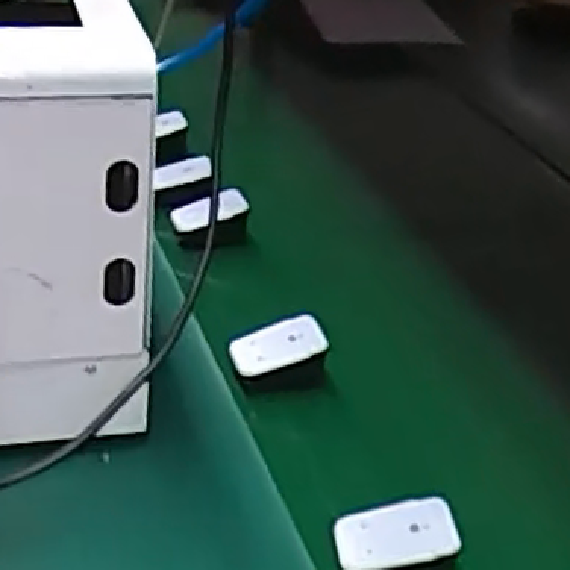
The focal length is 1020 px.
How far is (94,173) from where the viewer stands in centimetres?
56.7

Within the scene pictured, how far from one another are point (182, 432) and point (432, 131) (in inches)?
38.18

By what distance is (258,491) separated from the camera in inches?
27.09

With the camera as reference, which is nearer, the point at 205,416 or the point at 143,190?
the point at 143,190

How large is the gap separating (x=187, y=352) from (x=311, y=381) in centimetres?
10.3

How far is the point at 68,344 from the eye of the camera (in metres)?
0.629

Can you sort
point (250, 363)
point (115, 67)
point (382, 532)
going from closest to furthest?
point (115, 67) → point (382, 532) → point (250, 363)

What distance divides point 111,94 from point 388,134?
107.4cm

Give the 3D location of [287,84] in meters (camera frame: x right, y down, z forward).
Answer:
(0.004, -0.310, 1.570)

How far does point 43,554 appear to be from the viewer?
2.035 feet

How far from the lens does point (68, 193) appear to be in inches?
22.36

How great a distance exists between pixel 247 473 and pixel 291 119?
0.955m

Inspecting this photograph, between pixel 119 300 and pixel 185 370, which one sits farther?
pixel 185 370

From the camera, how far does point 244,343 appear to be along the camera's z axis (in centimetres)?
76.9

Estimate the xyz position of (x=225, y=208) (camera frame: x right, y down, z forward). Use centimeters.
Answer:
(-5.5, -7.0, 92.9)

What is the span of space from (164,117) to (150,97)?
0.525 metres

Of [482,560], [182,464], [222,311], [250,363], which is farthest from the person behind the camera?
[482,560]

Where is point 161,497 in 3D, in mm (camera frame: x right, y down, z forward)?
(-81, 139, 672)

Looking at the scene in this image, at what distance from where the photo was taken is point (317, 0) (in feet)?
5.114

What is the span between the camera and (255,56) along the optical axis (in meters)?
1.525

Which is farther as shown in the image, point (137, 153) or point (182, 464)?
point (182, 464)

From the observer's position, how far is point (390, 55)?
1.494 meters

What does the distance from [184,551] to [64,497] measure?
83 mm
